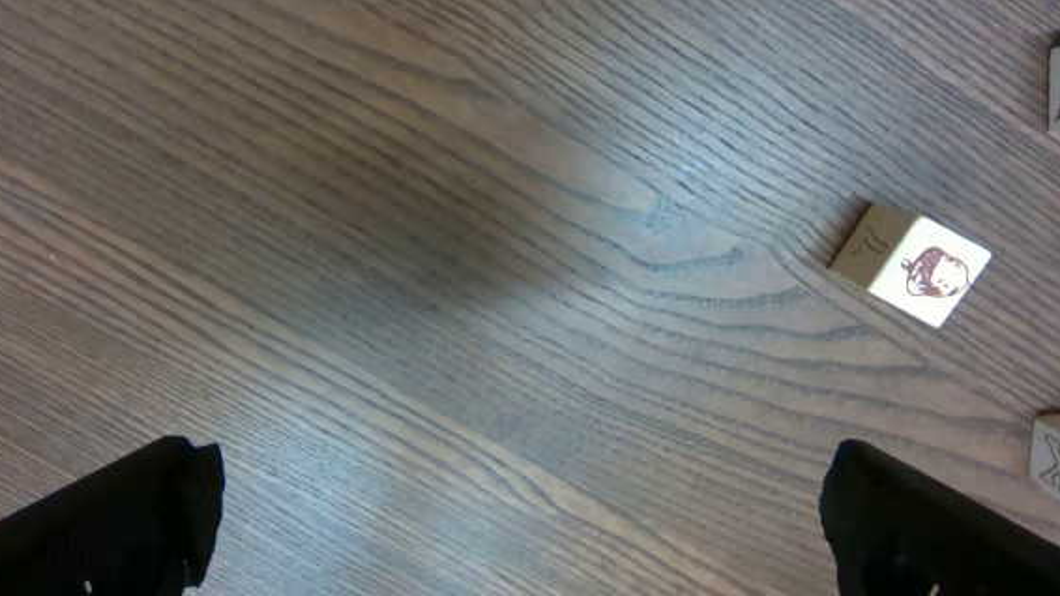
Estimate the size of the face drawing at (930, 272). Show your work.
Actual size ~ 2.0 cm
Edge pixels: (909, 272), (967, 272)
Size in pixels = 967 - 909 = 58 px
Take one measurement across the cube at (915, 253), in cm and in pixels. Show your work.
Actual size ~ 3.0 cm
Edge pixels: (888, 302), (933, 222)
Size in pixels = sqrt((933 - 888)**2 + (302 - 222)**2) = 92 px
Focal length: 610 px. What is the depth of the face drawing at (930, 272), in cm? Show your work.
Depth = focal length * actual size / size in pixels = 610 * 2.0 / 58 = 21.0 cm
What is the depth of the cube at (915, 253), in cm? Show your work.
Depth = focal length * actual size / size in pixels = 610 * 3.0 / 92 = 19.9 cm
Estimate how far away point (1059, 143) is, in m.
0.23
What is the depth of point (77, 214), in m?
0.24
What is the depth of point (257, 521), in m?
0.27
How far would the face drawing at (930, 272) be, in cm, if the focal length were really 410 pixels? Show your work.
Depth = focal length * actual size / size in pixels = 410 * 2.0 / 58 = 14.1 cm
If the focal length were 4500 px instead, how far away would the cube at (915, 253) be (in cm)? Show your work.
Depth = focal length * actual size / size in pixels = 4500 * 3.0 / 92 = 146.7 cm
